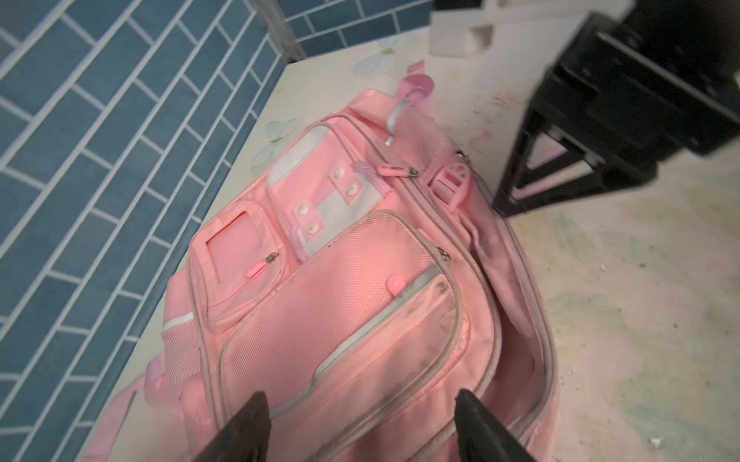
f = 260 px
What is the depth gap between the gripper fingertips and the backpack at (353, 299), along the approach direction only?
4.0 in.
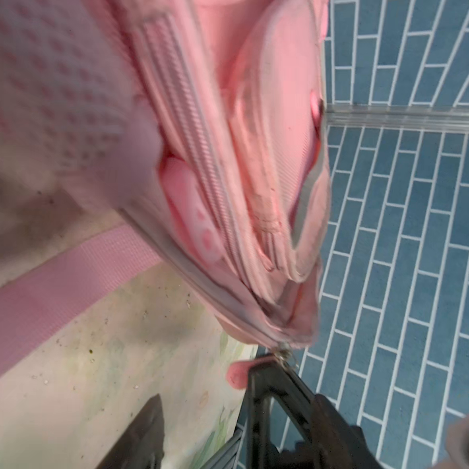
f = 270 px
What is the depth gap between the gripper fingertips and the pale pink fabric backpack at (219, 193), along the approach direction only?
1.2 in.
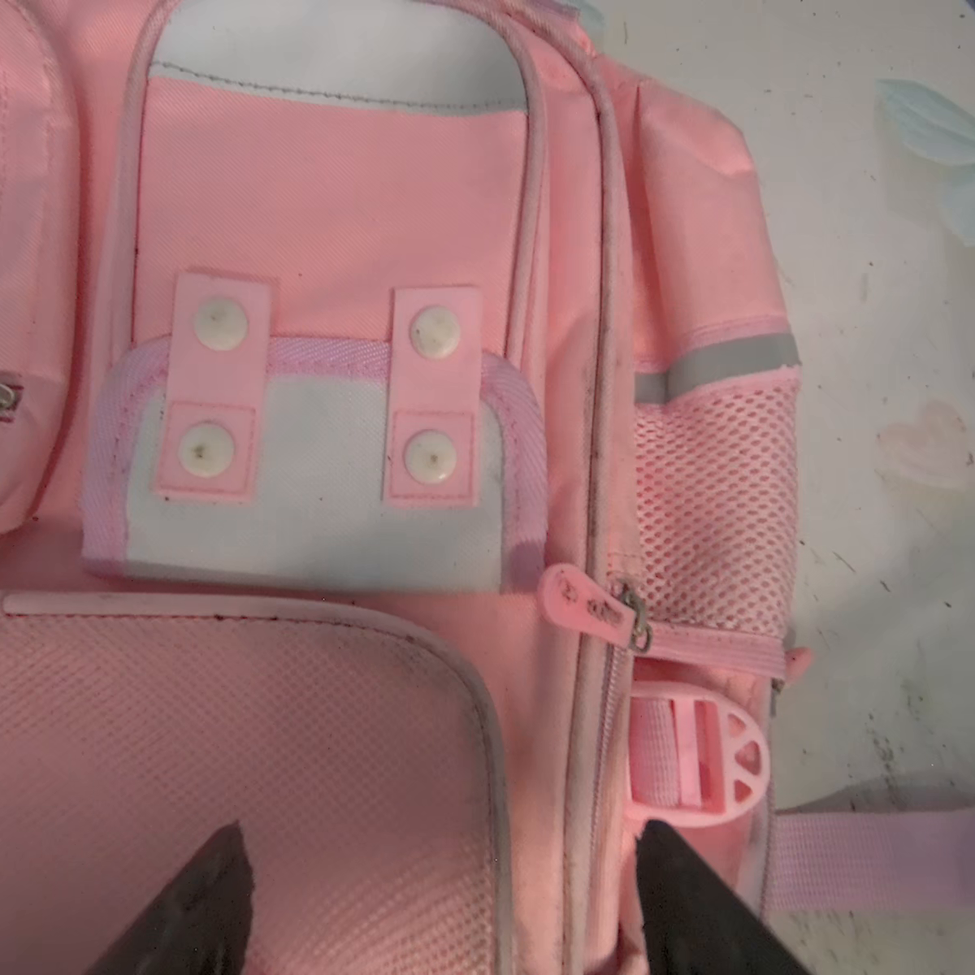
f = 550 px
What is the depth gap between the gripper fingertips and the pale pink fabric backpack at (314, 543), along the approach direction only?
1.9 in.
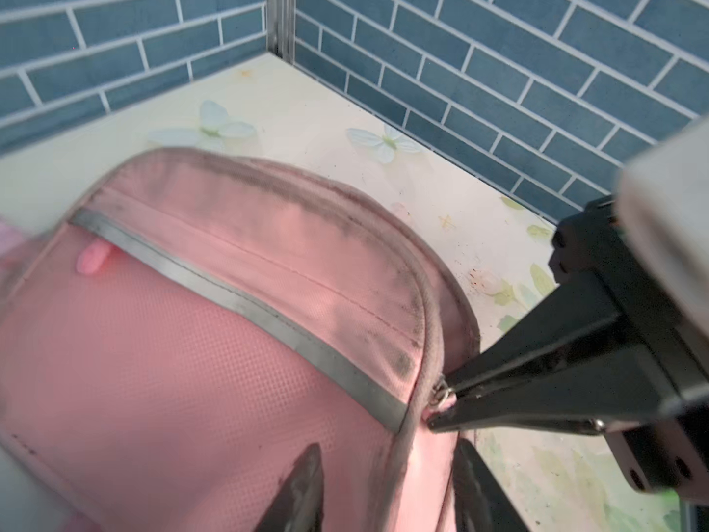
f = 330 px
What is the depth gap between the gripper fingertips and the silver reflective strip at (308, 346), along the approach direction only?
2.0 in.
